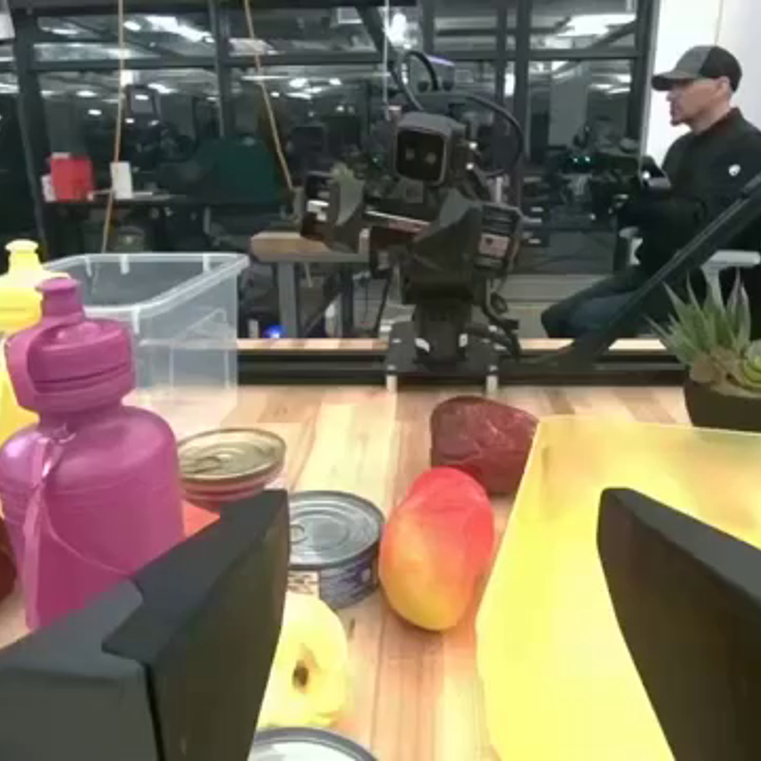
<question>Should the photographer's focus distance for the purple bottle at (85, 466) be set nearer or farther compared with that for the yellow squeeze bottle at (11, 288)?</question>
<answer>Nearer.</answer>
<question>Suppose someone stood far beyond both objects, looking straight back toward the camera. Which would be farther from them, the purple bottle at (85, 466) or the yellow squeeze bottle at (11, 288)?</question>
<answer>The purple bottle.</answer>
